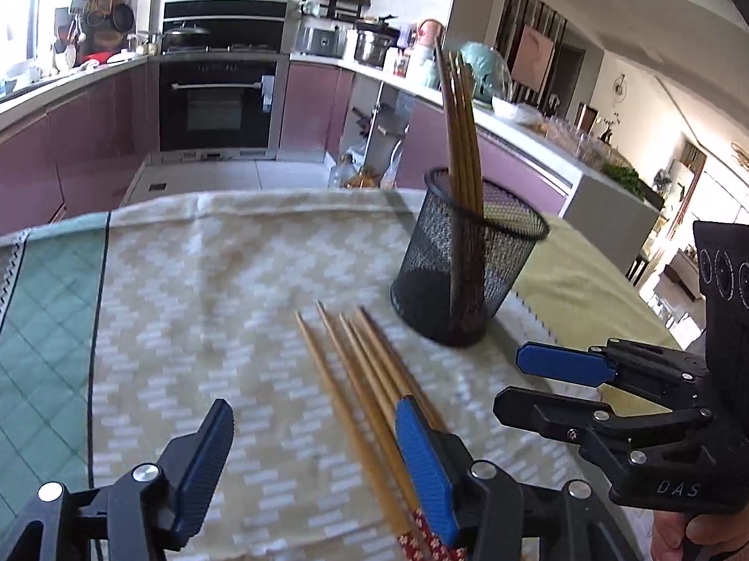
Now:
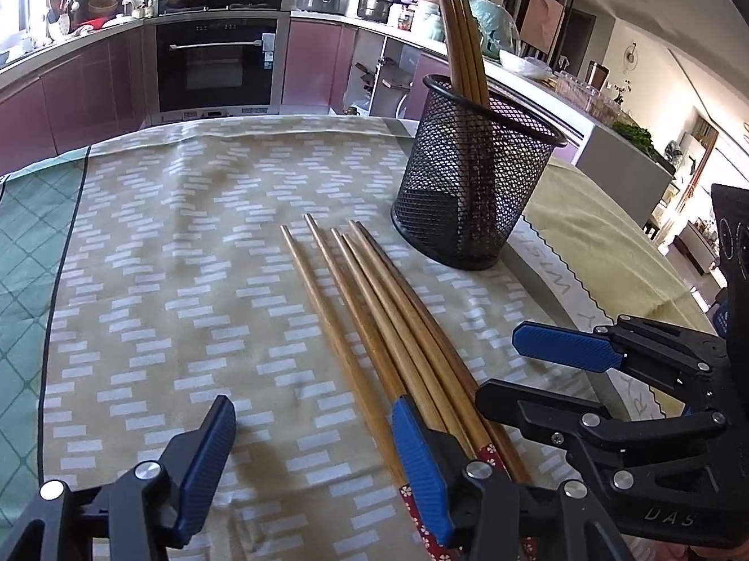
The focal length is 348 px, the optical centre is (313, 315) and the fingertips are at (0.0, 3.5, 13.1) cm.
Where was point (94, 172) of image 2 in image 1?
[115, 242]
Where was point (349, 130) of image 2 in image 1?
[352, 206]
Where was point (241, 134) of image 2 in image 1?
[253, 212]
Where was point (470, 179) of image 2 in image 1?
[461, 268]
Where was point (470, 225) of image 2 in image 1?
[460, 305]
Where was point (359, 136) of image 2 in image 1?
[361, 212]
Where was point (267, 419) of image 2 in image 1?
[291, 486]
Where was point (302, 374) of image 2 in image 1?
[318, 448]
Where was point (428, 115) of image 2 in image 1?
[426, 209]
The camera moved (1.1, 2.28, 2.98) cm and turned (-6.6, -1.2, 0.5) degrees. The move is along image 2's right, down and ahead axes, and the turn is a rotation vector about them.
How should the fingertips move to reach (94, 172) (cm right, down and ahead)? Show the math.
Match in image 1: (115, 242)
Lens distortion: too large to triangulate
Estimated depth ≈ 20.5 cm
Right of the camera ≈ -16.4 cm
Down from the camera ≈ -10.7 cm
From the fingertips = (right, down, depth) − fingertips = (-16.4, -10.7, 20.5) − (0.0, 3.5, 13.1) = (-16.4, -14.2, 7.4) cm
Between the fingers? no
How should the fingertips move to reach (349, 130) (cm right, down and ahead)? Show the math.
Match in image 1: (352, 206)
Lens distortion: too large to triangulate
Estimated depth ≈ 27.4 cm
Right of the camera ≈ 3.1 cm
Down from the camera ≈ -16.2 cm
From the fingertips = (right, down, depth) − fingertips = (3.1, -16.2, 27.4) − (0.0, 3.5, 13.1) = (3.1, -19.7, 14.3) cm
Between the fingers? no
